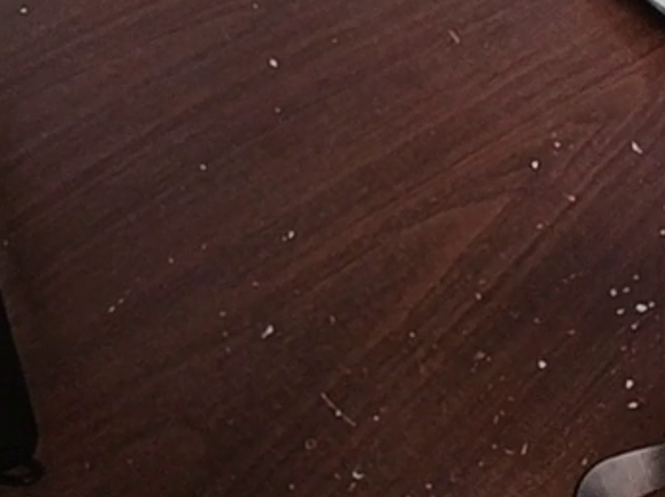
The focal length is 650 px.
Input: How far does point <372, 488> lie from the point of view of this shot? Measure in mm. Return JSON.
Output: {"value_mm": 235}
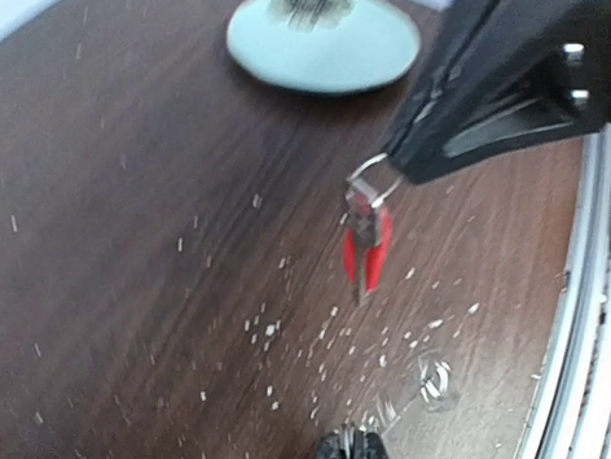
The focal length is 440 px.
Input: How far does point <474, 69> lie from the point of view of this shot? Measure in mm. Return JSON.
Output: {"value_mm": 109}
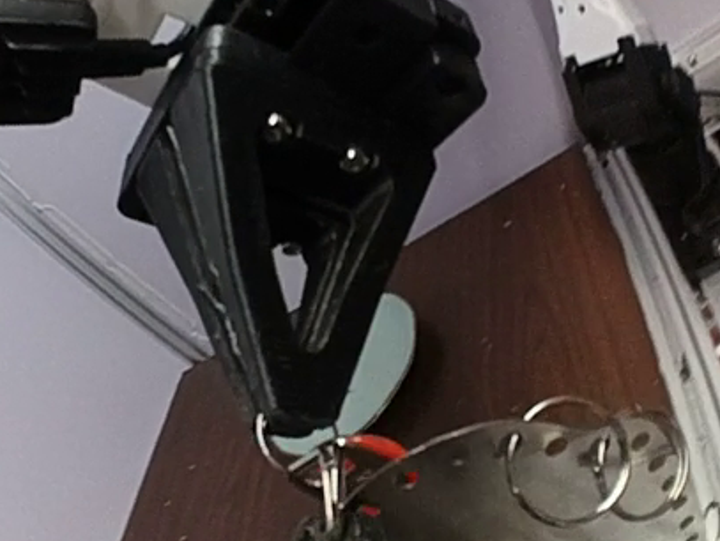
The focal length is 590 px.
Input: How far does point <59, 329> lie from the point of view of this shot? Measure in mm. Return JSON.
Output: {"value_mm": 805}
